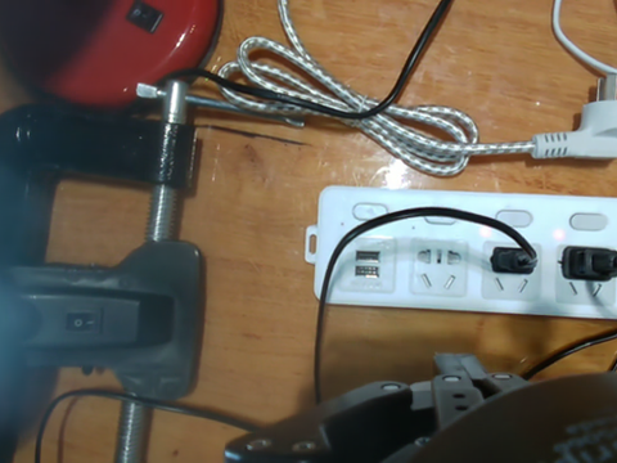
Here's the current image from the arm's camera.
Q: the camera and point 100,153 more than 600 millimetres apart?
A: No.
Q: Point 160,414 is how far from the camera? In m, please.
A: 0.380
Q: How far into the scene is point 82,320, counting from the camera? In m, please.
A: 0.336
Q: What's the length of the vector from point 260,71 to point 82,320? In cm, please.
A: 18.1
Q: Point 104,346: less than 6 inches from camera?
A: No.
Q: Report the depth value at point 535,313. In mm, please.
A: 332
